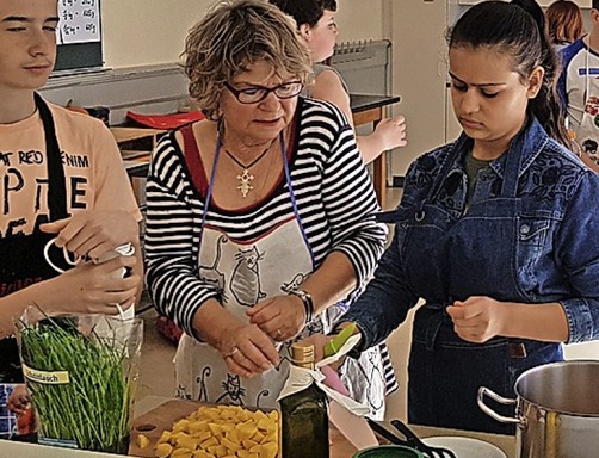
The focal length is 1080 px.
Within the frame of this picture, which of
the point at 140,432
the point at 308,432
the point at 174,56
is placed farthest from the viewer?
the point at 174,56

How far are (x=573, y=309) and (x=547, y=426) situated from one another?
1.65 ft

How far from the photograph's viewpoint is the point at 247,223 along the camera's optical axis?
2.09 metres

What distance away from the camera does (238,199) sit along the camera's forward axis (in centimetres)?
210

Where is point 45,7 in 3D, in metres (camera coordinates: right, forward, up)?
(-0.42, 1.79, 0.37)

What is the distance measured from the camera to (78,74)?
17.7 ft

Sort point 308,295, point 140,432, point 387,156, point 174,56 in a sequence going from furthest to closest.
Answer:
1. point 387,156
2. point 174,56
3. point 308,295
4. point 140,432

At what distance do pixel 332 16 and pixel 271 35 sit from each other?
180cm

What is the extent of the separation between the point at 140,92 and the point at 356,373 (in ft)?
12.5

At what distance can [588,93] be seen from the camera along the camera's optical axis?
4988 mm

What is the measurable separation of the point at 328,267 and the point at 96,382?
2.49 ft

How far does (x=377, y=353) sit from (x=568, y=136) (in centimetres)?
66

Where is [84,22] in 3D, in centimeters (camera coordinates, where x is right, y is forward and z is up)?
(-109, 544, 105)

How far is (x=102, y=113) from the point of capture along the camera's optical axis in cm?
527

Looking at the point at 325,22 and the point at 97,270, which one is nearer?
the point at 97,270

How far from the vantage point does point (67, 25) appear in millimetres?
5324

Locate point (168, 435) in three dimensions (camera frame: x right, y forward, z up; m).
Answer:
(-0.19, 1.60, -0.31)

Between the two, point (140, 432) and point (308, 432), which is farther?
point (140, 432)

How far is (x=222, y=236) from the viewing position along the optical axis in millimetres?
2088

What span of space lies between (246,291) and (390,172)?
691cm

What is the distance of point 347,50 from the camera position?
8049 millimetres

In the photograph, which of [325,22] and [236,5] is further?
[325,22]

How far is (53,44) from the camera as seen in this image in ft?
5.88
